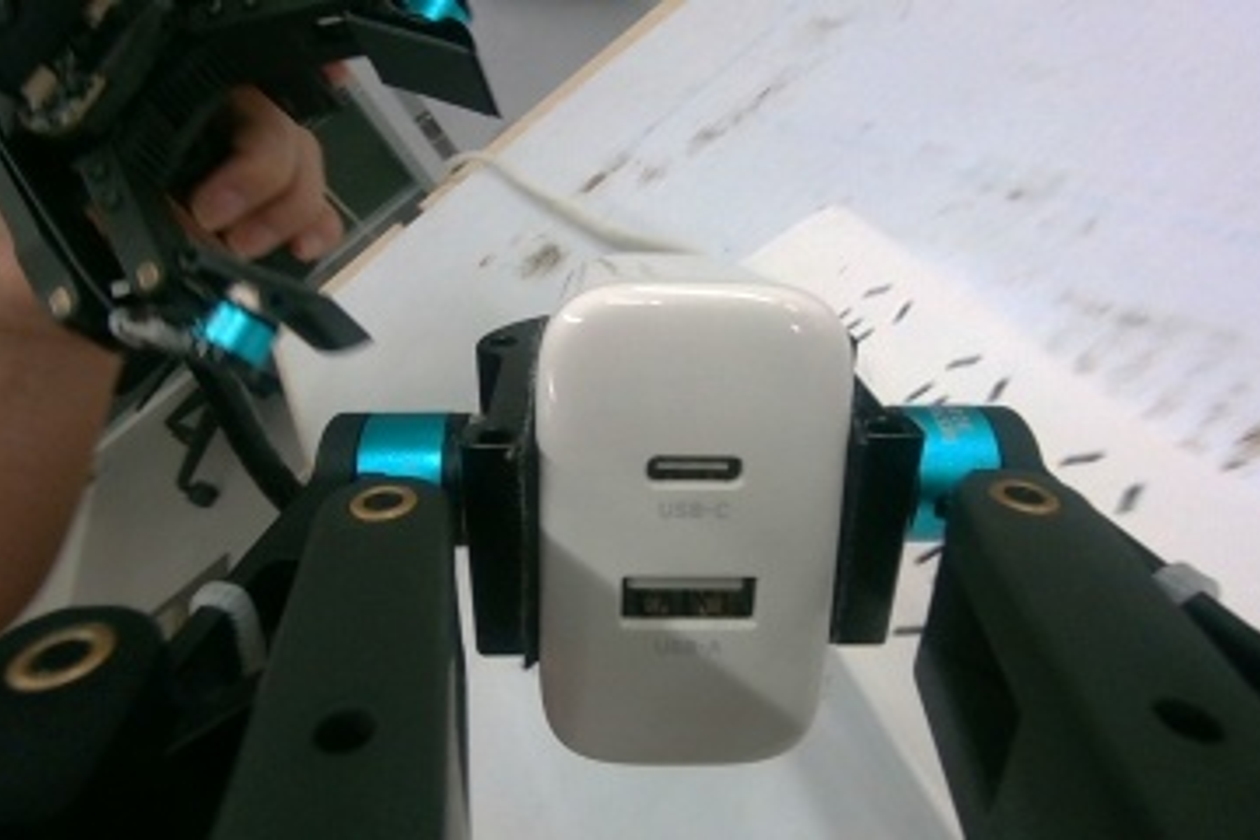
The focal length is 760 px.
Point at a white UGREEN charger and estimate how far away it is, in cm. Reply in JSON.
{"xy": [694, 358], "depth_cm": 8.1}
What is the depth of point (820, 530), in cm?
8.5
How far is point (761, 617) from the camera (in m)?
0.088
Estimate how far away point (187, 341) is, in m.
0.184
